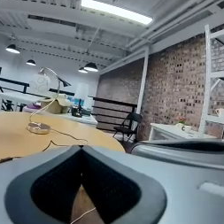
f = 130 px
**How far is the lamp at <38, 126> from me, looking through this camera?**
Depth: 0.777 m.

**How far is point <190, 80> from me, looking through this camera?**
Depth: 2.278 m.

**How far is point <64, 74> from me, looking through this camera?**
Depth: 4.817 m.

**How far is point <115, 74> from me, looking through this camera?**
Depth: 5.335 m.

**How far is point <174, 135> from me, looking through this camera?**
Depth: 1.728 m.

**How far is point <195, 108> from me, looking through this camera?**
Depth: 2.163 m.

